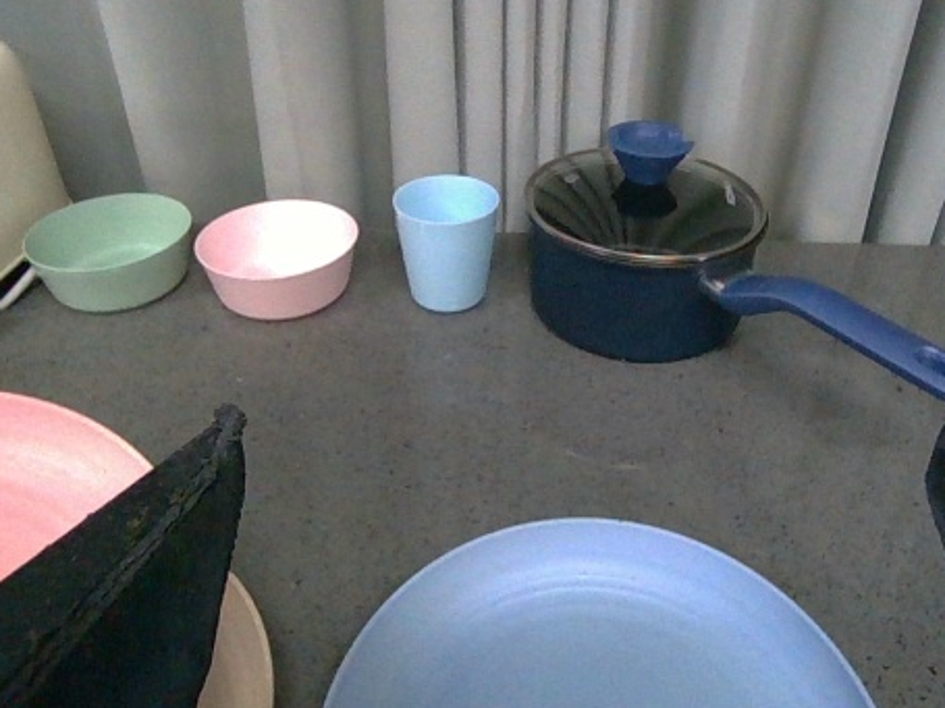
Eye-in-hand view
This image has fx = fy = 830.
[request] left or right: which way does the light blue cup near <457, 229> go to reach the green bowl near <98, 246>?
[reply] left
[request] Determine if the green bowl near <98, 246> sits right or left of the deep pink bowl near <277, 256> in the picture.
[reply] left
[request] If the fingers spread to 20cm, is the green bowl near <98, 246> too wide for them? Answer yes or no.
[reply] no
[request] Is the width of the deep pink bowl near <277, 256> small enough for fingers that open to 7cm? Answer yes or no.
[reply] no
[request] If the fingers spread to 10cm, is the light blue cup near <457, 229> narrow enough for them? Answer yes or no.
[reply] yes
